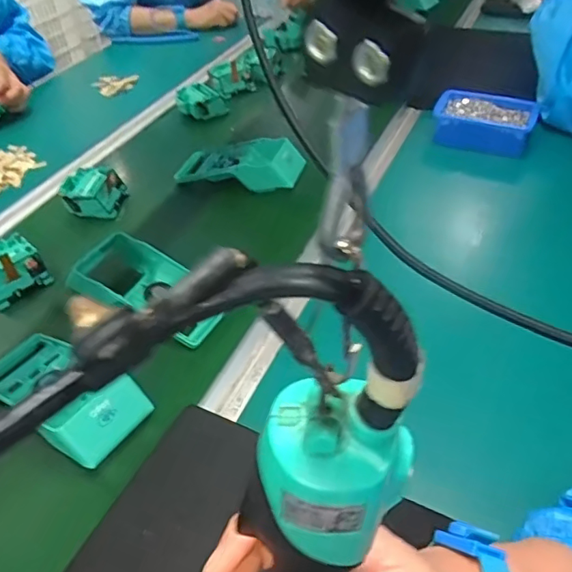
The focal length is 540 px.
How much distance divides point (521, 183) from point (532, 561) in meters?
0.627

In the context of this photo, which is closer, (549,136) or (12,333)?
(12,333)

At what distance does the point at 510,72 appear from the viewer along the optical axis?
1232mm

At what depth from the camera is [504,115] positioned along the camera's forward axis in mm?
850

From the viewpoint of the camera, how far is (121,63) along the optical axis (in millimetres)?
1202

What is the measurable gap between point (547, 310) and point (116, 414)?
0.875m

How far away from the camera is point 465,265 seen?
3.164ft

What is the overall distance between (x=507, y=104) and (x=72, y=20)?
1.598 meters

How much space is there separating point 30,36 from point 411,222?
0.891m

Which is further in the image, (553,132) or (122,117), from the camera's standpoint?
(122,117)

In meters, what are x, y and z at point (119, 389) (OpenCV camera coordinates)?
(-0.150, 0.093, 0.485)

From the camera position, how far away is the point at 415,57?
1.212 m

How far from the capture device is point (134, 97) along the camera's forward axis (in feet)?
3.975

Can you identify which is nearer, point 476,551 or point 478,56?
point 476,551

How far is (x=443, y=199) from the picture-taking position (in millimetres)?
860

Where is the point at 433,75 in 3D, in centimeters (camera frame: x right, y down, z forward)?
(34.5, -49.2, 125.6)

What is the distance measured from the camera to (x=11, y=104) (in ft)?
3.206

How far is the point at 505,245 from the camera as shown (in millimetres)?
936

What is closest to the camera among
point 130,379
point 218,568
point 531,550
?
point 218,568

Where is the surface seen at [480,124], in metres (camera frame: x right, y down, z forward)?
(0.299, -0.248, 0.827)

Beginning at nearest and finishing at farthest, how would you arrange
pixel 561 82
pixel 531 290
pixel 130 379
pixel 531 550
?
pixel 531 550
pixel 130 379
pixel 561 82
pixel 531 290

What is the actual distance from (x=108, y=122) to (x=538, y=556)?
44.76 inches

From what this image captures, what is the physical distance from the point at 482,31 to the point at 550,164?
497 mm
